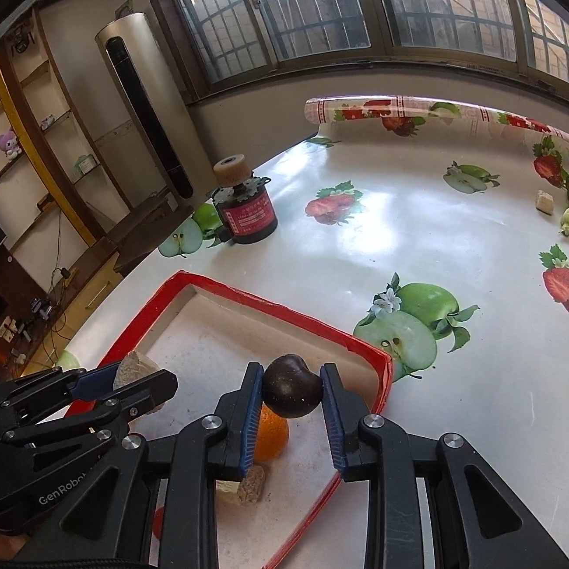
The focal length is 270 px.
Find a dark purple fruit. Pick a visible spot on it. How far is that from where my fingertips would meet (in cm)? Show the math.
Where the fingertips would meet: pixel (291, 375), depth ≈ 12.9 cm
Dark purple fruit: pixel (293, 390), depth ≈ 10.9 cm
Forward = object depth − fingertip depth = 10.9 − 12.9 = -2.0 cm
Right of the fingertips ≈ 0.1 cm
Down from the fingertips ≈ 0.1 cm
Straight-line distance = √(forward² + right² + down²) = √((-2.0)² + 0.1² + 0.1²) = 2.0 cm
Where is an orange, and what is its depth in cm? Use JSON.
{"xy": [273, 431], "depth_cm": 13.2}
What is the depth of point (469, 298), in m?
0.174
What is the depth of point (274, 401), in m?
0.110
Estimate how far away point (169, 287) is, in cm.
23.4
